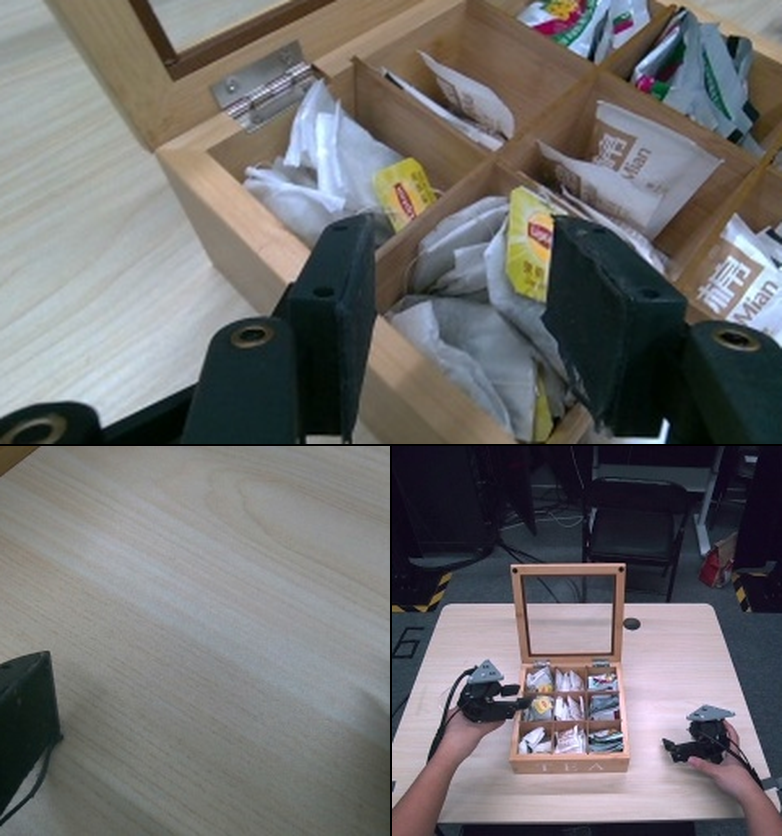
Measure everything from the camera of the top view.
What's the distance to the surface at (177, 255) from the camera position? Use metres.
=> 0.232
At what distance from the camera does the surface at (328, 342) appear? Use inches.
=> 2.9
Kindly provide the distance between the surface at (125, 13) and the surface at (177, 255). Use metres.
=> 0.112
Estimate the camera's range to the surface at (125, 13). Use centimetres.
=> 15.2
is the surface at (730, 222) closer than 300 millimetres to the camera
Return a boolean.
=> True
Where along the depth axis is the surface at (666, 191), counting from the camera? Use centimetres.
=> 19.3
